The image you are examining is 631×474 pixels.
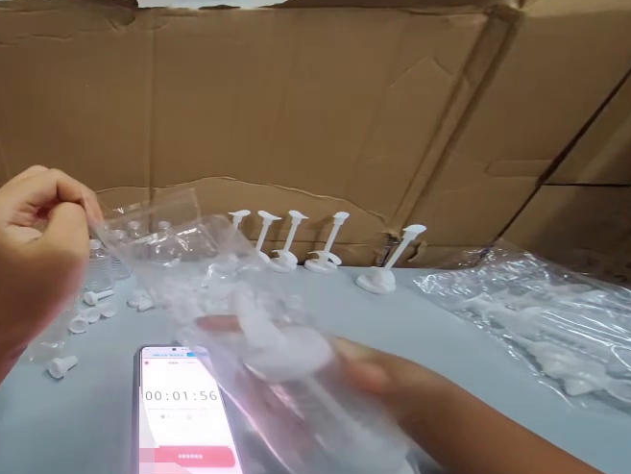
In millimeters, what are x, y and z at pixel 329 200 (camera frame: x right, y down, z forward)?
(21, -78, 585)

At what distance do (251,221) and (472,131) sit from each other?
319 millimetres

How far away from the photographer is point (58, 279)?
10.4cm

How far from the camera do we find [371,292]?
0.575 metres

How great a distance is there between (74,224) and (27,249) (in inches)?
1.09

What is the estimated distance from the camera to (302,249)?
60.3 cm

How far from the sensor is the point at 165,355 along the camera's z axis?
0.282 m

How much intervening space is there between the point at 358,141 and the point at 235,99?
0.653 feet

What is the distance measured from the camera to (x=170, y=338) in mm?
317

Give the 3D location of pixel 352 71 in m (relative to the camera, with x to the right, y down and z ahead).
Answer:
(0.042, -0.288, 0.494)

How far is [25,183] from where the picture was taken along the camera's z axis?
9.9 cm

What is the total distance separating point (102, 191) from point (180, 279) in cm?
22.5

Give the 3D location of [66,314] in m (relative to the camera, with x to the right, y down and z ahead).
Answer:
(-0.266, 0.127, 0.279)

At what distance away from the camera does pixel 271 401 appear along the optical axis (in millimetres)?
180

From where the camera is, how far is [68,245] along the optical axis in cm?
10.4

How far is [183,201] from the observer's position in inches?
19.21
